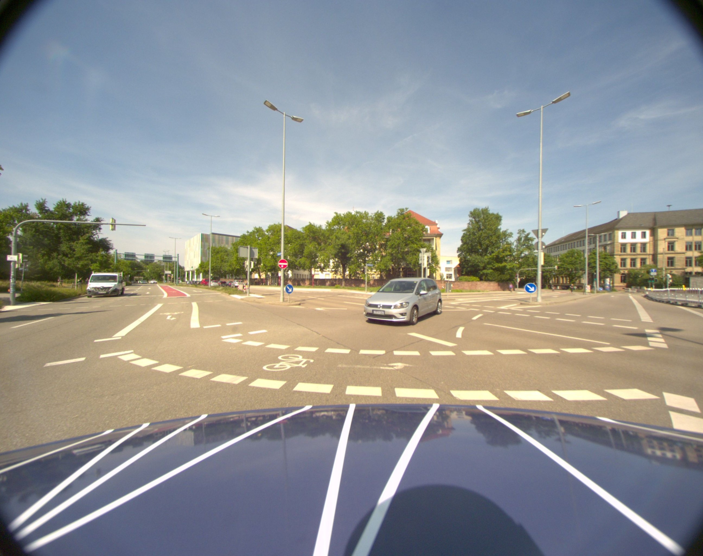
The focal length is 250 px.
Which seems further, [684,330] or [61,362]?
[684,330]

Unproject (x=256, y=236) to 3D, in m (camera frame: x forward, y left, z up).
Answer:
(75.54, 29.48, 13.40)

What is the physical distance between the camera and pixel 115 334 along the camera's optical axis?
775 centimetres

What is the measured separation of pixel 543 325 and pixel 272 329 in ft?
30.2

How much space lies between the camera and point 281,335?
7347mm

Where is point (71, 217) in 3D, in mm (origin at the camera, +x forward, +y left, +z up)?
(51734, 59057, 13174)

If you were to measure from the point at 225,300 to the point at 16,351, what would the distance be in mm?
13904

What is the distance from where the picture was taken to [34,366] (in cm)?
494

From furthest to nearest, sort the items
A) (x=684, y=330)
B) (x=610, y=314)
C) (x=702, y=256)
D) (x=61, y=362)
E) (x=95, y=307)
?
(x=702, y=256) > (x=95, y=307) > (x=610, y=314) > (x=684, y=330) > (x=61, y=362)

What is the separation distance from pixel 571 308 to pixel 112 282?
35.9m

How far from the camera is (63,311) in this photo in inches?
539

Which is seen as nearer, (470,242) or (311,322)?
(311,322)

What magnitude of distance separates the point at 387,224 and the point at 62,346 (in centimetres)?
5628

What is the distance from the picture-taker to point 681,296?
1735cm

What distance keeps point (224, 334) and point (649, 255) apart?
115 metres

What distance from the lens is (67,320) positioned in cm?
1065

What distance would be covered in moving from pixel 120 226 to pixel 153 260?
48539mm

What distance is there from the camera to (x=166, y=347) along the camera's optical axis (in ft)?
20.5

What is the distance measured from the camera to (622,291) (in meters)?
64.4

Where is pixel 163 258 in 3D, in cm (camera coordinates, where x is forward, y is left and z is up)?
(5760, 4422, 529)

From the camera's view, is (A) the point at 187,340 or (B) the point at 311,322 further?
(B) the point at 311,322

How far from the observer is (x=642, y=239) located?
74837 mm

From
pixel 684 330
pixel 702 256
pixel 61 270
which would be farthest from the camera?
pixel 702 256
